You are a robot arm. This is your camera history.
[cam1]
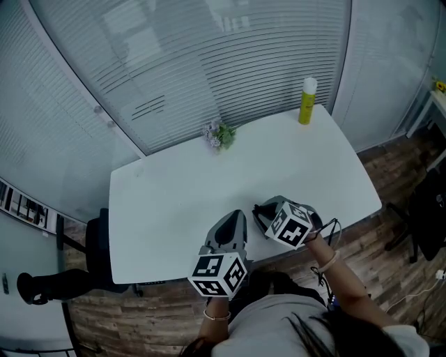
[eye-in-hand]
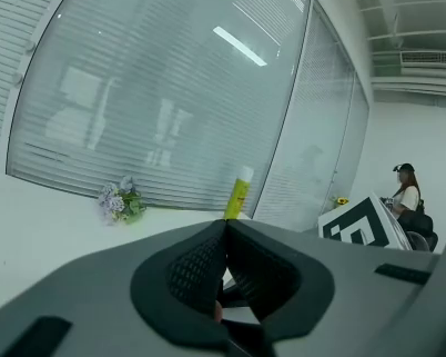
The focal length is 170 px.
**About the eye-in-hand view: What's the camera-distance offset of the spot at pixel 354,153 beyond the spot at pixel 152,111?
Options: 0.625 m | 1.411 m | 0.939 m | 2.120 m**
1.411 m

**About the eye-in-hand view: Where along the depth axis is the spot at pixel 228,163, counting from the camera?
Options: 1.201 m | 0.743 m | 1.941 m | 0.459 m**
0.743 m

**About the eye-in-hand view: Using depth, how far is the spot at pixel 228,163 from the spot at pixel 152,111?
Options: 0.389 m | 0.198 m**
0.389 m

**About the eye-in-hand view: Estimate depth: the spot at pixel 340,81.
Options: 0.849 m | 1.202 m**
1.202 m

